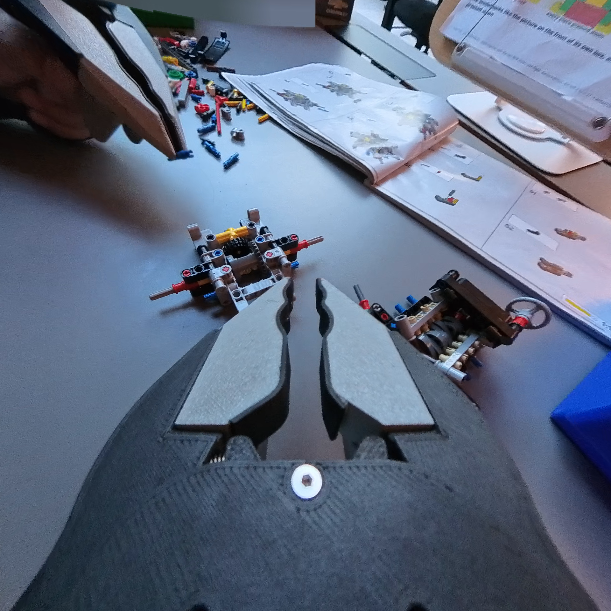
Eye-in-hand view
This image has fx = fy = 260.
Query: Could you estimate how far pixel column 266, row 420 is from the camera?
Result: Close to 7.0 centimeters.
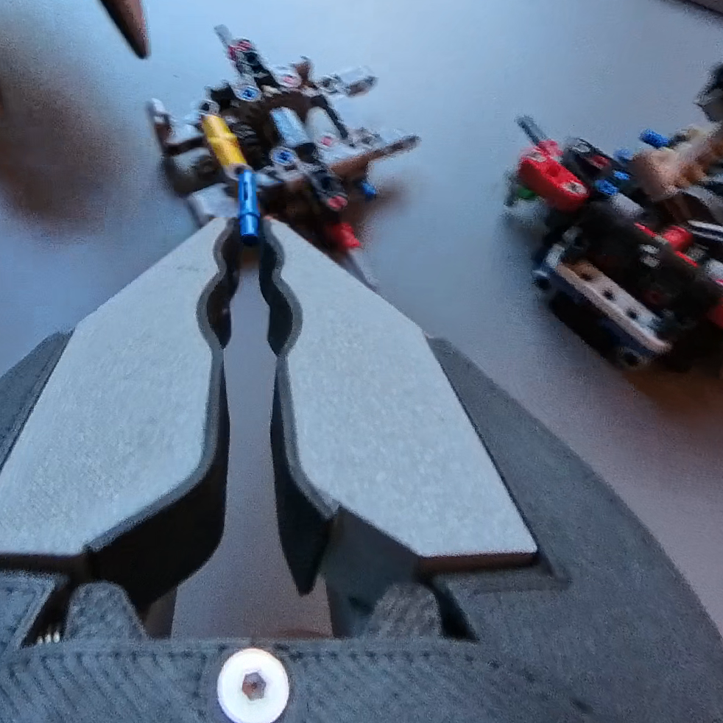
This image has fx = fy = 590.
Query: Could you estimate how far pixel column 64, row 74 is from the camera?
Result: Close to 22.8 centimeters.
